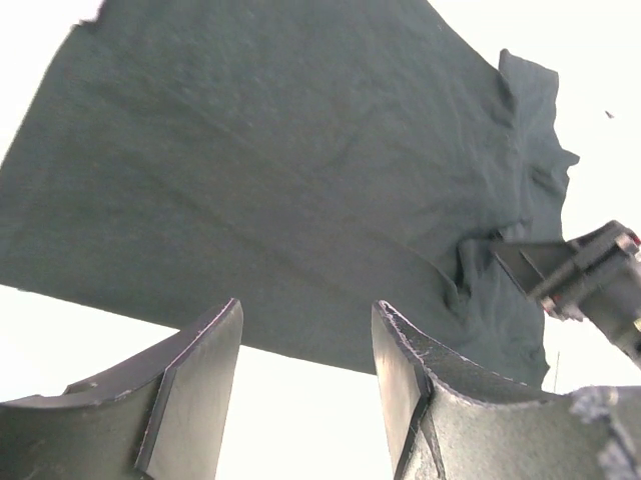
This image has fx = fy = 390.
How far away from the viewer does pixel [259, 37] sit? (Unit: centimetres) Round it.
Roughly 27 cm from the viewpoint.
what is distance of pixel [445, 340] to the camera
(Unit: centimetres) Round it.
Approximately 42 cm.
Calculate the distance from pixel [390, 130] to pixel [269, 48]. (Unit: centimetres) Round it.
I'd say 13 cm.
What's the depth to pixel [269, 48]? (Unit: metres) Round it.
It's roughly 0.28 m from the lens.
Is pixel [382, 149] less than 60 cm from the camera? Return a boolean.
True
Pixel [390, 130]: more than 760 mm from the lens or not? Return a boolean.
False
